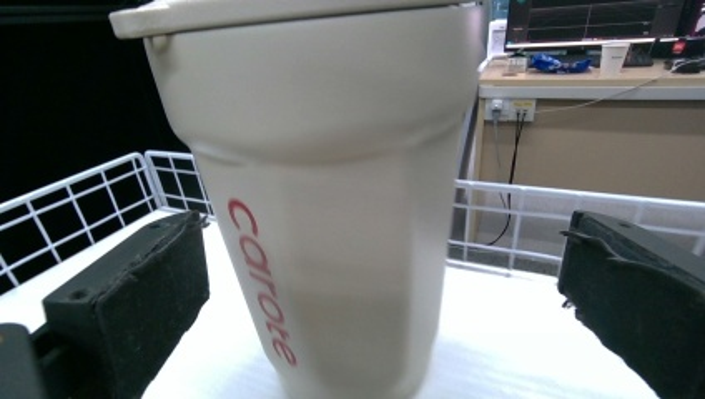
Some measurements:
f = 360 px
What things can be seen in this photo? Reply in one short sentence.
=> There is a large off-white cup with red lettering, two black gripper fingers, a white wire rack, and a desk with a monitor and a small white cup on it.
Would you say the wooden desk at x=584, y=125 is behind the surface at x=345, y=293, depth-wise, from the camera's view?
=> yes
Please estimate how far the surface at x=622, y=25 lies from the tumbler at x=333, y=206. Give it in m. Number only.
=> 1.88
How much distance separates the camera from the surface at x=622, y=25 (m)? Number only.
=> 1.45
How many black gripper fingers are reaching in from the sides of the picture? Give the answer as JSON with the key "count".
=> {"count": 2}
Which lies at the greater depth: the surface at x=537, y=59 or the tumbler at x=333, y=206?
=> surface at x=537, y=59
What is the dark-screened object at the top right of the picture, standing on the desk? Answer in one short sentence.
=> It is a computer monitor.
